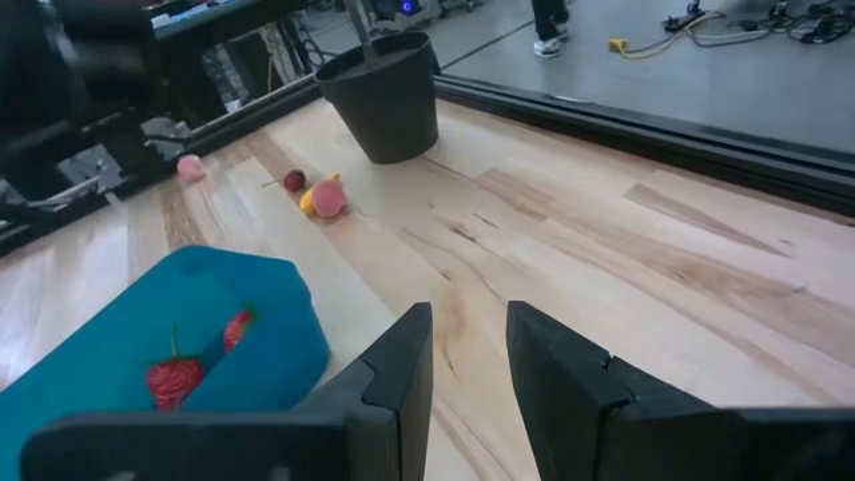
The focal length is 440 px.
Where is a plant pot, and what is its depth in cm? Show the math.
Position in the image: (381, 98)
Edge pixels: (341, 116), (433, 85)
Size in the image = √((433 - 341)² + (116 - 85)²) = 97 px
Physical size ≈ 9.6 cm
Depth = focal length × physical size / size in the image = 440 × 9.6 / 97 = 43.5 cm
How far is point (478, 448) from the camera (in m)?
0.205
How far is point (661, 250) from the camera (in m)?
0.264
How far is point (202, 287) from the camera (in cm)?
30.2
